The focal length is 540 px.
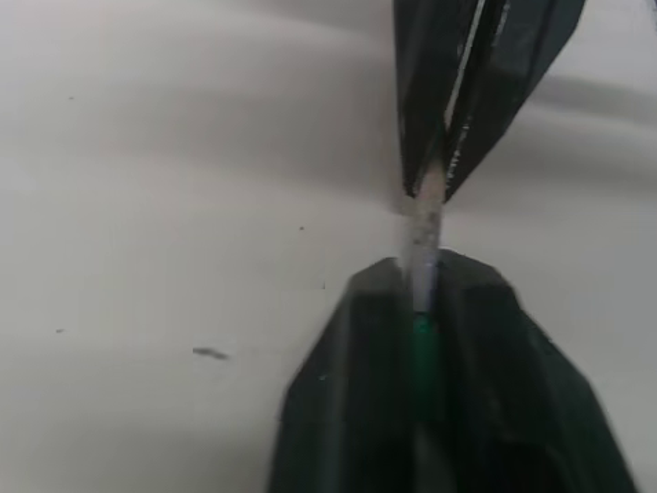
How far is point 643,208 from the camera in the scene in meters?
0.119

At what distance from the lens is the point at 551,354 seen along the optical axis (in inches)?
2.73

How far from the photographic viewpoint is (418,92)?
9.3cm

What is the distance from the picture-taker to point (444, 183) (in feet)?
0.348

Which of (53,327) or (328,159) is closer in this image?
(53,327)

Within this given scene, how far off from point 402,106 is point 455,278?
3.5 cm

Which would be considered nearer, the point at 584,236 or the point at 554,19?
the point at 554,19

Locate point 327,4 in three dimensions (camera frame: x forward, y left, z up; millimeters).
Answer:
(148, 0, 67)

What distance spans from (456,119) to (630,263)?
0.050 metres

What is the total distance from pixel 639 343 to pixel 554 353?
44 millimetres

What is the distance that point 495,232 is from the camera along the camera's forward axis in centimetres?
11.1

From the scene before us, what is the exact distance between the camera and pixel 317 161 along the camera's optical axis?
121 millimetres

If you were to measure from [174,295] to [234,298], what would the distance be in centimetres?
1.1

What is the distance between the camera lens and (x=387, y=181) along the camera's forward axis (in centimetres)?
11.7

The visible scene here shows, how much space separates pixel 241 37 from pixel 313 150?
0.043 metres

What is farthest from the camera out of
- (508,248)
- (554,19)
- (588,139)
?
(588,139)

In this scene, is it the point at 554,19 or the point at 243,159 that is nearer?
the point at 554,19

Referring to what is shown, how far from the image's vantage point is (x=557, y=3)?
8.7 centimetres

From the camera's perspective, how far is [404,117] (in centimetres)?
10.0

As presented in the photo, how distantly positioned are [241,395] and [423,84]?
6.2 cm

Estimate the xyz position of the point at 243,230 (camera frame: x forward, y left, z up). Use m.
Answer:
(0.111, 0.017, 0.003)

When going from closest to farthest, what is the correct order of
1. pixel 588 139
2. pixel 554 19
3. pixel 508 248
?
pixel 554 19, pixel 508 248, pixel 588 139

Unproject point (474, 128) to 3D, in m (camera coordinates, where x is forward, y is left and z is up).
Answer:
(0.095, -0.026, 0.021)
